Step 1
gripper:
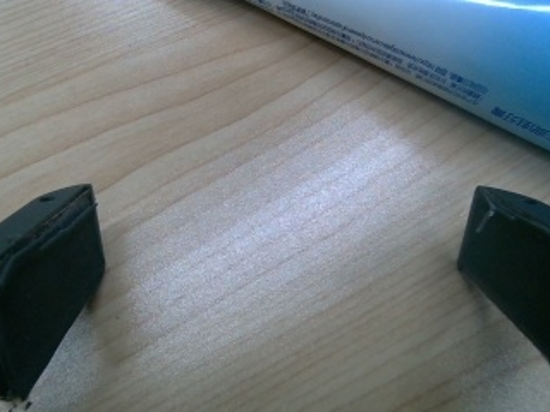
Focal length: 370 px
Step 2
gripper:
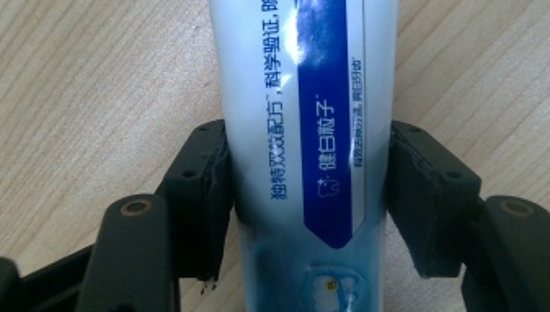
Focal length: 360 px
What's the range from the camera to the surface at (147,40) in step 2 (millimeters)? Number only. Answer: 100
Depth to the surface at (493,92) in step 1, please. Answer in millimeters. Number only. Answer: 104
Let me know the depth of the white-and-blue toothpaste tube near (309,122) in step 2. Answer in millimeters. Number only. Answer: 71
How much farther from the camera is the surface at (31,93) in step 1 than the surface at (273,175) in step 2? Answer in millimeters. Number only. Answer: 38
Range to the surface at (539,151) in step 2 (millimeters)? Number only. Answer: 104
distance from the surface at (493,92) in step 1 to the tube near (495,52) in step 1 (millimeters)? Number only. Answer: 11
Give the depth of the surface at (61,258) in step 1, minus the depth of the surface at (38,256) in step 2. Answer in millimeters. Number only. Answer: -48
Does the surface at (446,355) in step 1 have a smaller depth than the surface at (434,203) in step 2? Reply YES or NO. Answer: NO
